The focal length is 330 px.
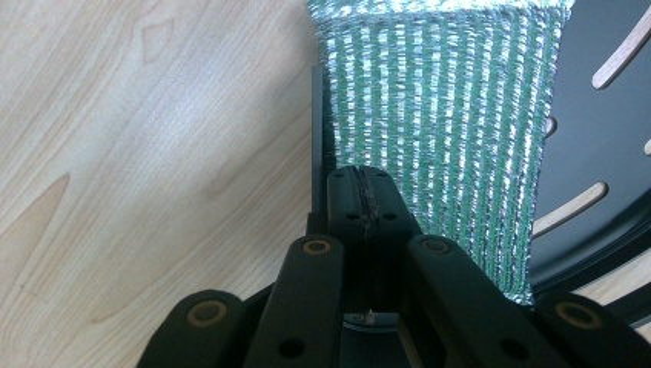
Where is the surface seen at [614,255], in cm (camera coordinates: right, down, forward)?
(13.3, 3.3, 15.2)

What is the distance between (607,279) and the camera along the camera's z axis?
162 millimetres

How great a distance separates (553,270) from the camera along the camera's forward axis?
15.8 cm

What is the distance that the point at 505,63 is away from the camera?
4.28 inches

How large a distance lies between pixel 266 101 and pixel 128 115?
0.06 m

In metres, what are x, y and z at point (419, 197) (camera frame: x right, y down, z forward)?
(0.037, 0.005, 0.130)

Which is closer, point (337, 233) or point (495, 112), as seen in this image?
point (337, 233)

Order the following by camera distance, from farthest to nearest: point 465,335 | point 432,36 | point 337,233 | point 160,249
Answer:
1. point 160,249
2. point 432,36
3. point 337,233
4. point 465,335

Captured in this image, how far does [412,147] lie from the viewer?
0.402 feet

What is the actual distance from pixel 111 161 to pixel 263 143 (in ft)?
0.23

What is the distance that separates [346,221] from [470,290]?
0.03 metres

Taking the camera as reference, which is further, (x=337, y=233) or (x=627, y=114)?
(x=627, y=114)

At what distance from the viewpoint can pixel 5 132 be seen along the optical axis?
0.15 meters

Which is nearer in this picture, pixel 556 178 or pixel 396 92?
pixel 396 92

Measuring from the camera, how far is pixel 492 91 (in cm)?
11.3

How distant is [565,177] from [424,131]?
3.15 inches

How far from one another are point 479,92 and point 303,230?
9.3cm

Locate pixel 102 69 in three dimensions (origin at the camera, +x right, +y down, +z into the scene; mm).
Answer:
(-95, -49, 140)

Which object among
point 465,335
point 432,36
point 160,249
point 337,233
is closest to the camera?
point 465,335

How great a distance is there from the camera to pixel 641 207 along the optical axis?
0.498 ft

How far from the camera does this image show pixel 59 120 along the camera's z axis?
144 millimetres

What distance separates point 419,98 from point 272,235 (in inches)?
3.49

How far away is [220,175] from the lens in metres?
0.15
